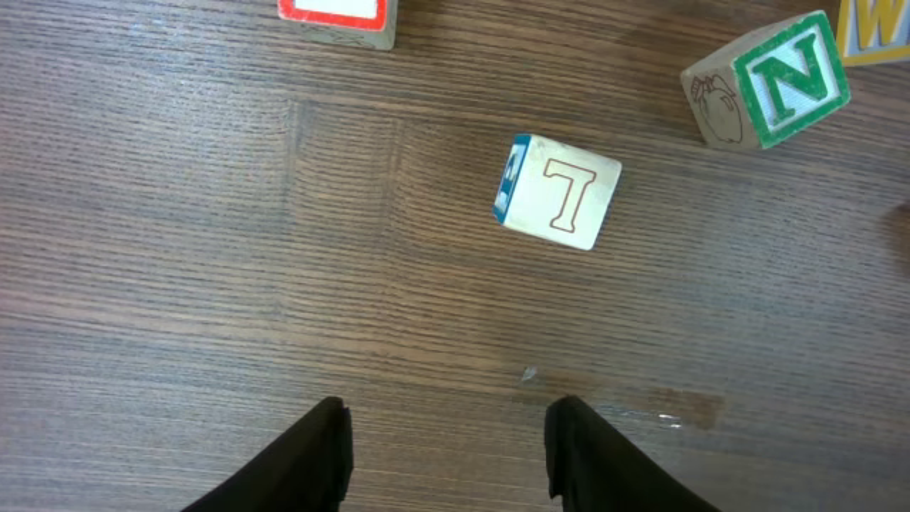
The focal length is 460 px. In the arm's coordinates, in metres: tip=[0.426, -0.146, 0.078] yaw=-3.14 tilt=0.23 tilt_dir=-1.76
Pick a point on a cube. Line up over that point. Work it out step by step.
Cube: pixel (558, 185)
Where the gripper would land: (444, 291)
Gap right in the picture ≈ 0.034 m
Gap up in the picture ≈ 0.043 m
Picture right, in the arm's axes = (cos(yaw), sin(yaw)) = (cos(-3.14), sin(-3.14)) = (-1.000, -0.002)
Picture up, in the arm's axes = (-sin(yaw), cos(yaw)) = (0.002, -1.000)
Move = gap right × picture right + gap up × picture up = 0.034 × (-1.000, -0.002) + 0.043 × (0.002, -1.000) = (-0.034, -0.043) m
Target = tip + move = (0.426, -0.146) + (-0.034, -0.043) = (0.392, -0.189) m
Distance to move = √((-0.034)² + (-0.043)²) = 0.055 m
Lined up to begin with (within 0.02 m)? 0.055 ≥ 0.02, so no
